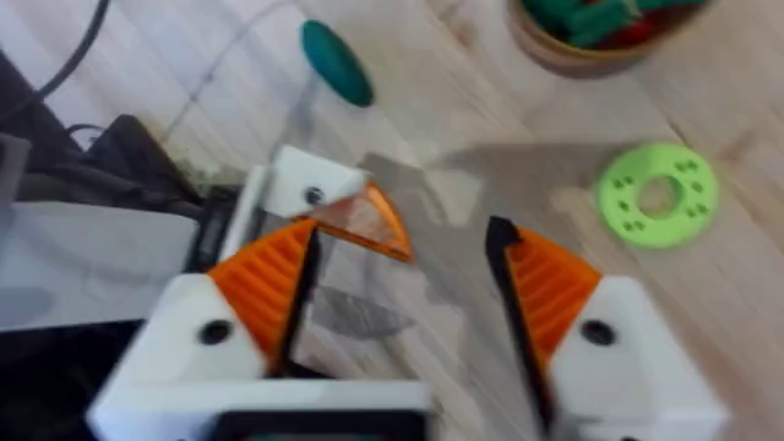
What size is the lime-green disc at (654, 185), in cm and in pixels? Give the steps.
Physical size ~ 8.8 cm
Edges: (638, 147), (679, 244)
Size in pixels = sqrt((679 - 638)**2 + (244 - 147)**2) = 105 px
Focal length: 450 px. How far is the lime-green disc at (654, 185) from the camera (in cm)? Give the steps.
Depth = focal length * physical size / size in pixels = 450 * 8.8 / 105 = 37.7 cm
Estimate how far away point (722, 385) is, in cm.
39.9
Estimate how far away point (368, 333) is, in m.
0.45
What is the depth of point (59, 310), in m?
0.20
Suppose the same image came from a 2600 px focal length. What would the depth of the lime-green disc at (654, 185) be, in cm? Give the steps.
Depth = focal length * physical size / size in pixels = 2600 * 8.8 / 105 = 217.9 cm
